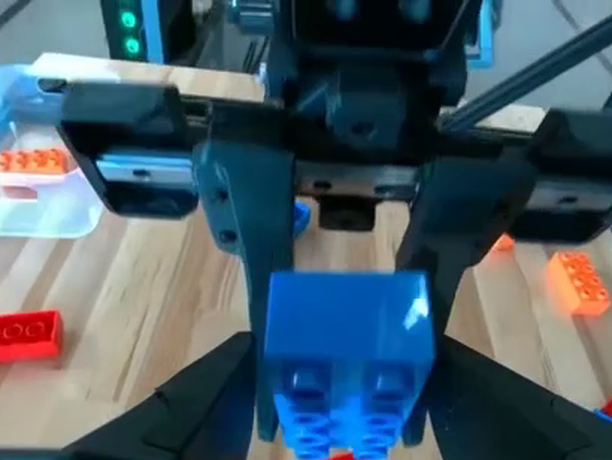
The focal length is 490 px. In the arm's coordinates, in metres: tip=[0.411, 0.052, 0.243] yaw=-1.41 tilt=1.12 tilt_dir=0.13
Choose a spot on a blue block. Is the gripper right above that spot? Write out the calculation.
Blue block: at (344, 351)
Going straight down, the gripper lands at: (348, 357)
Offset right in the image: about -0.004 m
Offset up in the image: about -0.013 m
Image right, in the arm's axes = (cos(yaw), sin(yaw)) = (cos(-1.41), sin(-1.41)) = (0.160, -0.987)
Image up, in the arm's axes = (-sin(yaw), cos(yaw)) = (0.987, 0.160)
Move = offset right * image right + offset up * image up = -0.004 * (0.160, -0.987) + (-0.013) * (0.987, 0.160) = (-0.013, 0.002) m
New position = tip + move = (0.411, 0.052) + (-0.013, 0.002) = (0.398, 0.054) m
Length of the move = sqrt((-0.013)^2 + 0.002^2) = 0.013 m
Lined up (within 0.02 m)? 0.013 < 0.02, so yes
